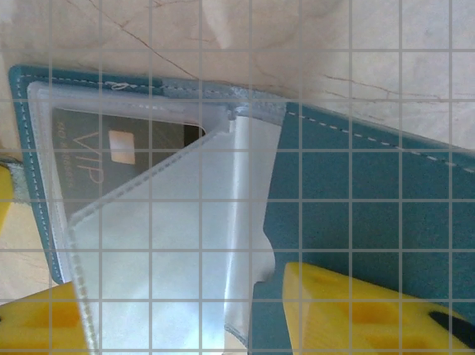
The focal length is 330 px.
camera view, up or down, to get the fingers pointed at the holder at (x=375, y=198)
Needs to go up.

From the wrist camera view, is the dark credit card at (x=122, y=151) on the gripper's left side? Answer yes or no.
yes

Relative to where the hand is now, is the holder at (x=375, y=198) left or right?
Looks like right.

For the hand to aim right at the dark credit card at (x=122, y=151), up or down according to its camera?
Nudge it up.

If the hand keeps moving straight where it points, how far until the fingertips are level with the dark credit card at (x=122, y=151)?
Roughly 33 mm ahead of the tips.

